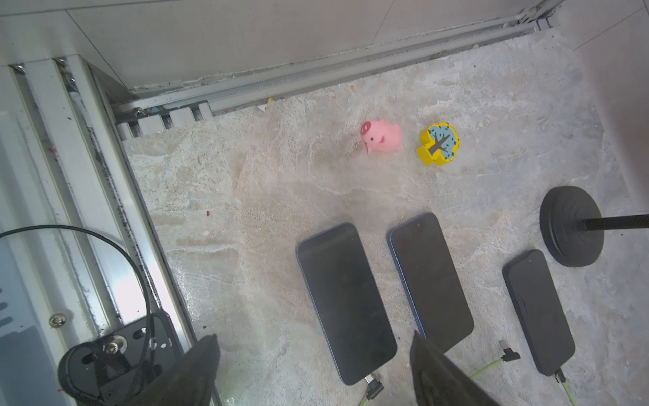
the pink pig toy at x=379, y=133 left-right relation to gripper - right
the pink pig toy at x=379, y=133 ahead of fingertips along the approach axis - 18.7 centimetres
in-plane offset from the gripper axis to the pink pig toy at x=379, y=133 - right by 6.8 centimetres, then up by 5.0 centimetres
